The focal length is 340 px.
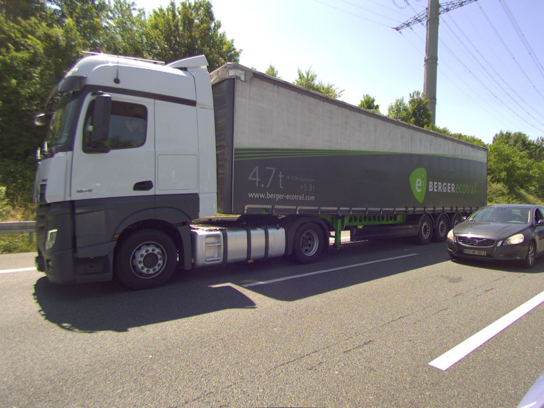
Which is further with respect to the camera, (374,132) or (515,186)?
(515,186)

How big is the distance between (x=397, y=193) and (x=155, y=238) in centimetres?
731

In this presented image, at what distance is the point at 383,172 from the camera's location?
9.74m

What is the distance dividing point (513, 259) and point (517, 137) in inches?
3169

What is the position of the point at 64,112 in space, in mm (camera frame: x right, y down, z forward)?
(-4001, -1712, 6700)

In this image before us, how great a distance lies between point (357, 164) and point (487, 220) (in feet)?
14.6

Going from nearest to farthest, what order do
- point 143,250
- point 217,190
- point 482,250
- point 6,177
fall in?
point 143,250 < point 217,190 < point 482,250 < point 6,177

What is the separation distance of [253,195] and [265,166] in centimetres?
64

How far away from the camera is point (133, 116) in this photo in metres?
7.68

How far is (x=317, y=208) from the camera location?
26.2 feet

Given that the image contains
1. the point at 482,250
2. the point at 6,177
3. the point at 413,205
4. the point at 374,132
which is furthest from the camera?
the point at 6,177

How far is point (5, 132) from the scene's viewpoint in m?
14.3

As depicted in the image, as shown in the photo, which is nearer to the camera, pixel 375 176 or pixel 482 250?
pixel 482 250

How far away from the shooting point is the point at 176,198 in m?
5.89

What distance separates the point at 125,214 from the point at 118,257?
2.25ft

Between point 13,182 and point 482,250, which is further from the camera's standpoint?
point 13,182

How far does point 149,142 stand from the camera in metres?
5.91

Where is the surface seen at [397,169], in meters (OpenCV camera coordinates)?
(3.84, -1.00, 10.16)

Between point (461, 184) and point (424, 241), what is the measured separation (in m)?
3.31

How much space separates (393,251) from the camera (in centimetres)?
965

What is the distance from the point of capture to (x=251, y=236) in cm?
686

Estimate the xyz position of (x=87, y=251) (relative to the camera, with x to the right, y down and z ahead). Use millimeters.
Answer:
(-2704, 668, 5113)

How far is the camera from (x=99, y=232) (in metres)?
5.21
